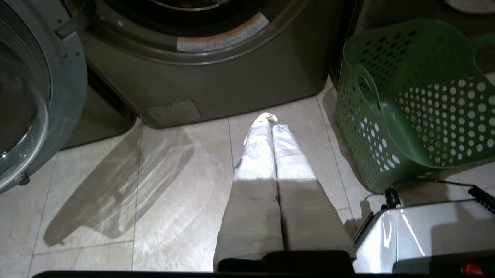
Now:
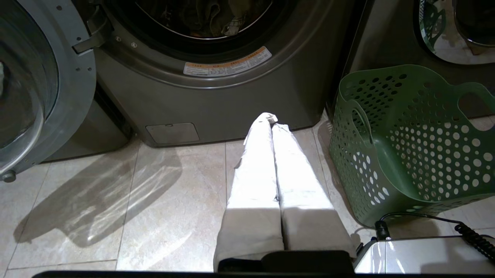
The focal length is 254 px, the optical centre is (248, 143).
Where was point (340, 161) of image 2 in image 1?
[347, 129]
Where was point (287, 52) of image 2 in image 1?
[285, 17]
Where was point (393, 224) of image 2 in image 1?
[403, 189]
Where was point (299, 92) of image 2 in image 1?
[301, 60]
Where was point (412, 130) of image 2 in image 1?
[423, 91]
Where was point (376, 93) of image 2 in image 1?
[384, 54]
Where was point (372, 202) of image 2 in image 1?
[382, 170]
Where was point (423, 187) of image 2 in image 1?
[434, 149]
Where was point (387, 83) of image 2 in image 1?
[395, 42]
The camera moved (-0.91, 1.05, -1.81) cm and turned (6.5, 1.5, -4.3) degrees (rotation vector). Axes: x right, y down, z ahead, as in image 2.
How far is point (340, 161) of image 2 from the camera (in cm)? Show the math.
Same point in image 1: (347, 129)
Lens distortion: small
With the camera's turn undone = (347, 129) rotated by (-6.5, -1.5, 4.3) degrees = (339, 165)
Disparity in y = 165 − 161 = 4 px, too small to triangulate
Estimated depth ≈ 75.9 cm
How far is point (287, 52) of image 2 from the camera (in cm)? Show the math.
Same point in image 1: (285, 17)
Lens distortion: small
With the camera's turn undone = (285, 17) rotated by (-6.5, -1.5, 4.3) degrees = (284, 54)
Disparity in x = 284 − 287 = -3 px, too small to triangulate
Estimated depth ≈ 65.6 cm
